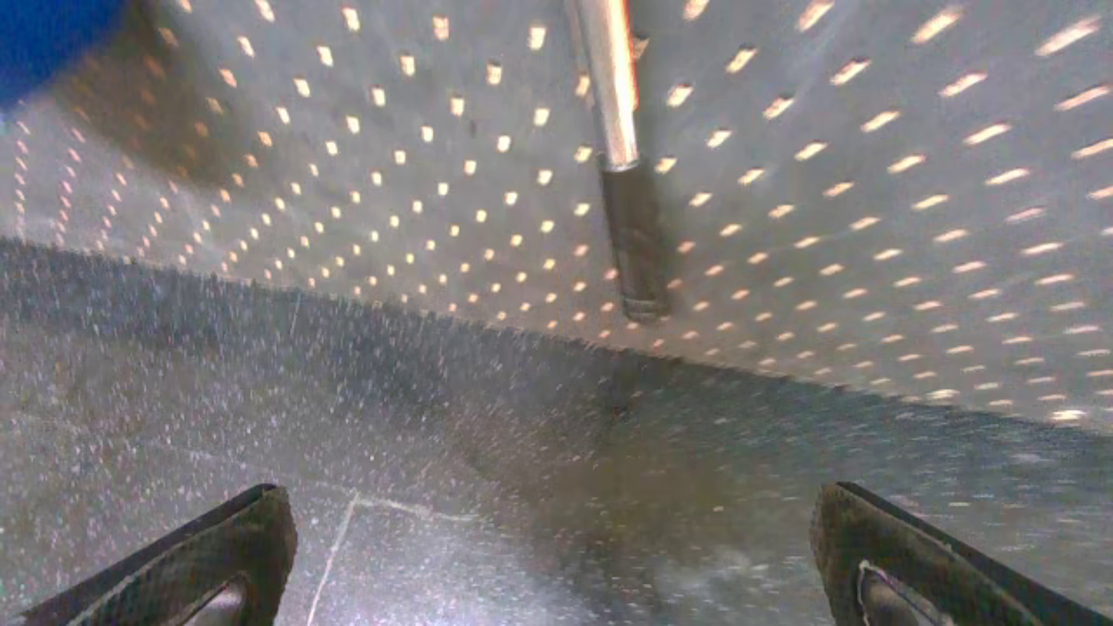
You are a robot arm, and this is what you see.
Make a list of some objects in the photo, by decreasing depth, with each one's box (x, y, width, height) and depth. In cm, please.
1. perforated gray metal panel: [0, 0, 1113, 428], 16.4 cm
2. metal rod: [577, 0, 61, 170], 13.7 cm

